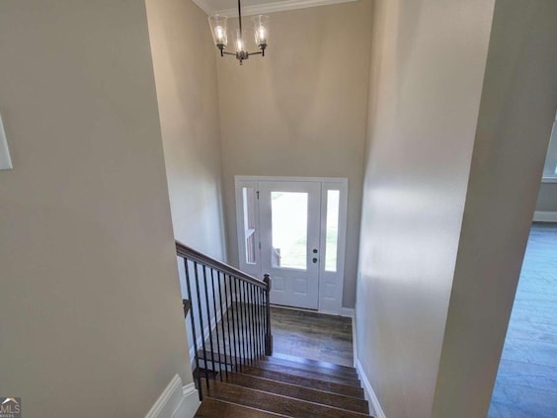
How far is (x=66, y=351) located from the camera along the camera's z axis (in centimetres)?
73

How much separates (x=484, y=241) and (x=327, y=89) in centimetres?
320

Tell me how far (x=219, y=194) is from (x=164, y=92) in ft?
5.76

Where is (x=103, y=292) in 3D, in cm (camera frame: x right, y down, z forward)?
(-58, 28, 84)

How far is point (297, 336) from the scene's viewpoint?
3.85 m

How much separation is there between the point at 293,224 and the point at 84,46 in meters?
3.61

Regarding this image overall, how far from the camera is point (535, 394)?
135 cm

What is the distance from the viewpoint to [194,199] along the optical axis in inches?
129

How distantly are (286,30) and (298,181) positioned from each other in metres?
2.03

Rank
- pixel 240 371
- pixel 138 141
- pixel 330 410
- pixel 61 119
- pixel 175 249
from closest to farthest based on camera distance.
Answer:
pixel 61 119
pixel 138 141
pixel 175 249
pixel 330 410
pixel 240 371

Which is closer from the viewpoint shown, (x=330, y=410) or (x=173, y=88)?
(x=330, y=410)

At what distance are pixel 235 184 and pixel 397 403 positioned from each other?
338 cm

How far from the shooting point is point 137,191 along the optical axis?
3.16ft

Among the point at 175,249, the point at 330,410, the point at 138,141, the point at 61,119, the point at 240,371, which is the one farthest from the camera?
the point at 240,371

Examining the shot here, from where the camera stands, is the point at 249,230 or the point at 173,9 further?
the point at 249,230

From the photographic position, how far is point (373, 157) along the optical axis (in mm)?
2578

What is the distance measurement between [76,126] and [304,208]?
11.4 feet

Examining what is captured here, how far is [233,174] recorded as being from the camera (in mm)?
4077

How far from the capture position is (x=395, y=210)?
1.59m

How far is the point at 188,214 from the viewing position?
3.14 m

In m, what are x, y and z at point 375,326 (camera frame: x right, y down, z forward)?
(0.81, 0.98, 2.12)

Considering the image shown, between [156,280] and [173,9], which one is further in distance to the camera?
[173,9]

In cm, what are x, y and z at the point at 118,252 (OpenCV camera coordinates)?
(-56, 15, 88)
